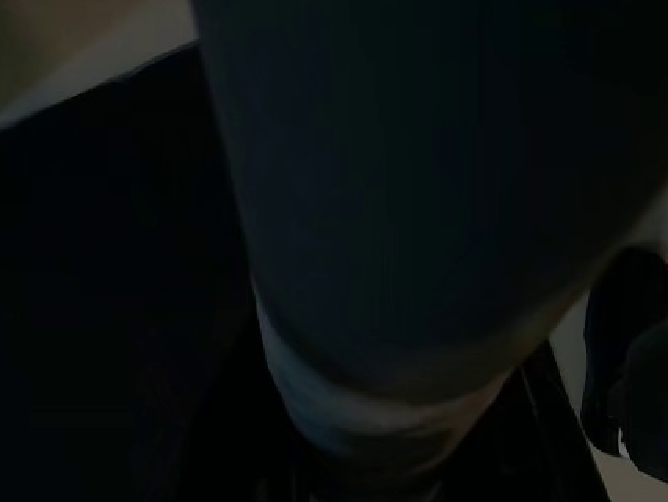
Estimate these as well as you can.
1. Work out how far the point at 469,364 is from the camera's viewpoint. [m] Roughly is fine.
0.06 m
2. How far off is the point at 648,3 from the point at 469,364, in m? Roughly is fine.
0.03 m
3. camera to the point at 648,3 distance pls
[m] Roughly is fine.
0.04 m
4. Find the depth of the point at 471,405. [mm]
64 mm
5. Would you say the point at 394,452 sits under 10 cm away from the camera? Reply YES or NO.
YES
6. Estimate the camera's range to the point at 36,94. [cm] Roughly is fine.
69 cm
